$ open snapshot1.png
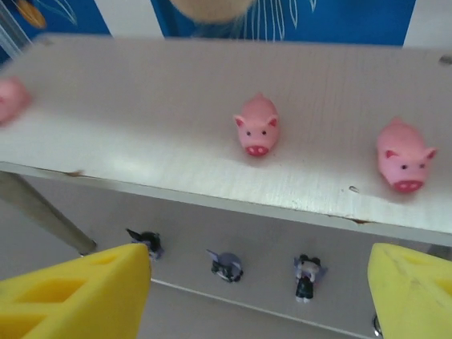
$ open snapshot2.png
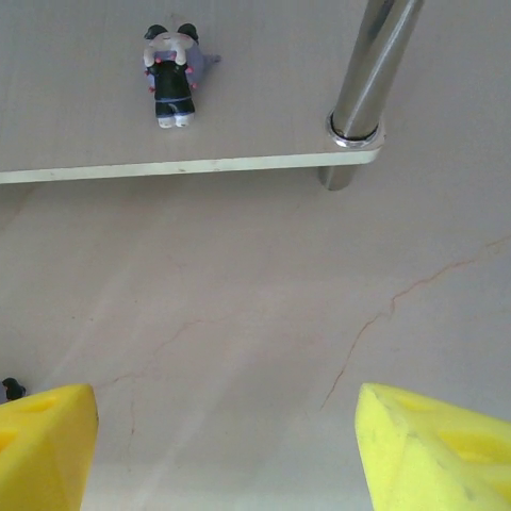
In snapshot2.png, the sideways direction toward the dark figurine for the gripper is left.
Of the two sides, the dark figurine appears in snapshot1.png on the right.
